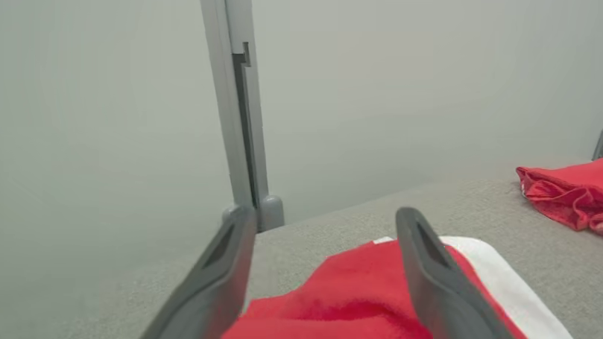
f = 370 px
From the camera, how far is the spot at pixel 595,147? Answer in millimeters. Close to 954 millimeters.
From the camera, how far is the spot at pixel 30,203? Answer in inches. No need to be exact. It's about 20 inches away.
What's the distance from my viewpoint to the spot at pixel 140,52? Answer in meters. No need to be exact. Maybe 0.50 meters.
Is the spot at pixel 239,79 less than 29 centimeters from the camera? no
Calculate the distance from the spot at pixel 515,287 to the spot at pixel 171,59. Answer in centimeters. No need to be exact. About 49 centimeters.
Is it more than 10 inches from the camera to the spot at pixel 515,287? no
